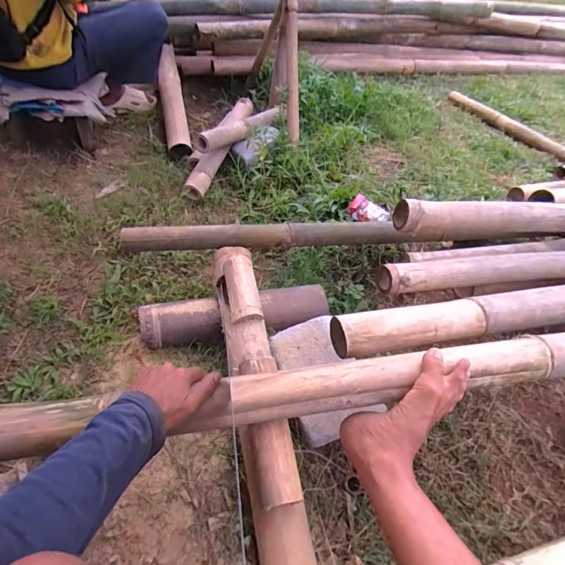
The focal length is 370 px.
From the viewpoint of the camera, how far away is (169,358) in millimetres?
848

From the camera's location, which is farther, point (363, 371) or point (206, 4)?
point (206, 4)

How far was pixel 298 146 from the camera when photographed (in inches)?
50.54

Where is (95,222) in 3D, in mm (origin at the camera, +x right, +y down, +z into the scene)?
(-545, -175, 1086)

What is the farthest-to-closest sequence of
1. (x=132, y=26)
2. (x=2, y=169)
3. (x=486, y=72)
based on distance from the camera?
(x=486, y=72), (x=132, y=26), (x=2, y=169)

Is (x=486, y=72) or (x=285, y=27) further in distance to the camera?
(x=486, y=72)

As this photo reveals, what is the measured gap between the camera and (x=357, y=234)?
36.96 inches

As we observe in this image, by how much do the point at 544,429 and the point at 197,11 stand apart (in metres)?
1.897

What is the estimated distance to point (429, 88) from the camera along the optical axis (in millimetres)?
1870

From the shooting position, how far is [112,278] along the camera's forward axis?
0.923 metres

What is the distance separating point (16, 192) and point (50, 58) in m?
0.451

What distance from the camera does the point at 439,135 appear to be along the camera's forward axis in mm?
1544

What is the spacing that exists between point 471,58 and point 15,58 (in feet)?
7.408

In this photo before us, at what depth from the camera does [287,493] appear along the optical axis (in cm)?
55.6

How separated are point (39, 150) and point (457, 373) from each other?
1.396 m

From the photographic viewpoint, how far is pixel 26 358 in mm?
822

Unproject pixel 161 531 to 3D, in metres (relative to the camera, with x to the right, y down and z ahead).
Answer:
(-0.206, 0.425, 0.637)

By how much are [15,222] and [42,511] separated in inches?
36.44

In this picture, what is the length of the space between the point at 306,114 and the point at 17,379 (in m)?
1.277

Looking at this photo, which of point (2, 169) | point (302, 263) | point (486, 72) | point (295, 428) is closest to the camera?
point (295, 428)

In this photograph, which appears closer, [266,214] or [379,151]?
[266,214]

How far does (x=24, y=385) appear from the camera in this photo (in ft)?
2.517

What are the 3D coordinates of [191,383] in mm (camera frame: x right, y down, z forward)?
(-135, 150, 553)
